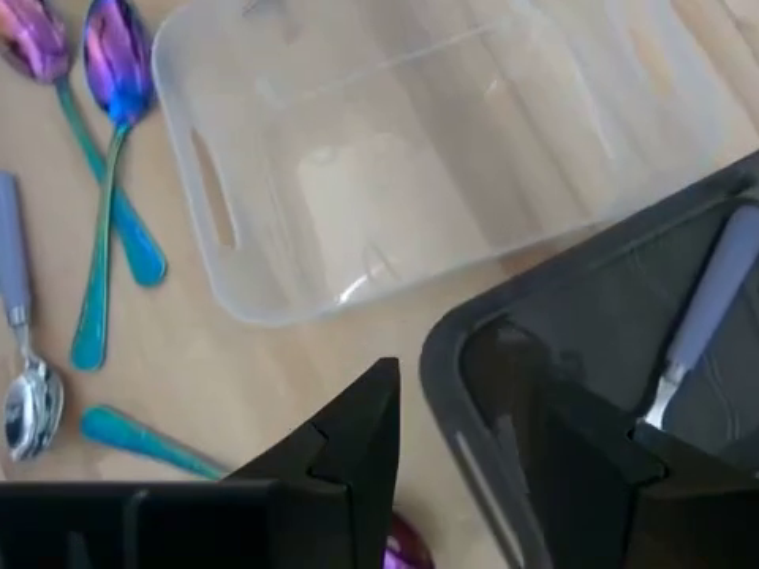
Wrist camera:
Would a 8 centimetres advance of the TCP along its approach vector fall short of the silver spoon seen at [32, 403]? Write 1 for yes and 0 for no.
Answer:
1
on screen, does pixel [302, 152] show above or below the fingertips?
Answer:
above
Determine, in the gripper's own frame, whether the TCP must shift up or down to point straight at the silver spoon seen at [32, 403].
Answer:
down
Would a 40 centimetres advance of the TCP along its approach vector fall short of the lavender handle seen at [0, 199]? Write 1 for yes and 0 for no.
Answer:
0
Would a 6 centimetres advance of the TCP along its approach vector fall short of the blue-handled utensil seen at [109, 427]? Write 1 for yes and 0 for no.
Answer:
1
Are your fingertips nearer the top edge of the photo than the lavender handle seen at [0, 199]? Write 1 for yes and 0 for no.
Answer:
0
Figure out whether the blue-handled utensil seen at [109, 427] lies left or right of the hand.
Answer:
left
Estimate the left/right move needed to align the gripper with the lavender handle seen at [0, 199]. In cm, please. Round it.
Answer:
25 centimetres left
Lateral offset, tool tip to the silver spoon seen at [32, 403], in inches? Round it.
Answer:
8 inches left
